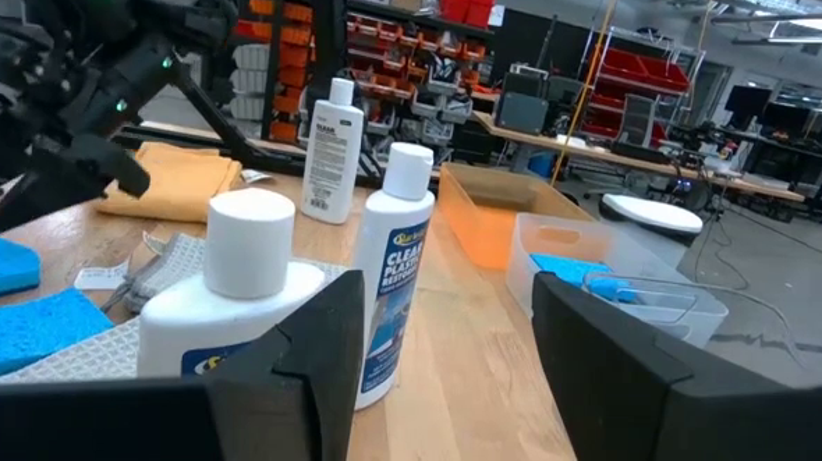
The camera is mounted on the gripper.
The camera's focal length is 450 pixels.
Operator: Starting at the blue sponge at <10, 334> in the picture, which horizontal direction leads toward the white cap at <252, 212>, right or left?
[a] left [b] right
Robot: b
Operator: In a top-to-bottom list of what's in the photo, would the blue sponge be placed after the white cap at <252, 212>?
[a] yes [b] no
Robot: a
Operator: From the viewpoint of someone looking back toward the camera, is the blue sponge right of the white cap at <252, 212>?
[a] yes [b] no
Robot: a
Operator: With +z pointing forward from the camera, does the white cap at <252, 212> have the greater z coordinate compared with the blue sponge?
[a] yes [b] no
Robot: b
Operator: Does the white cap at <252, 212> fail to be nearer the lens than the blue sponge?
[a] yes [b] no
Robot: b
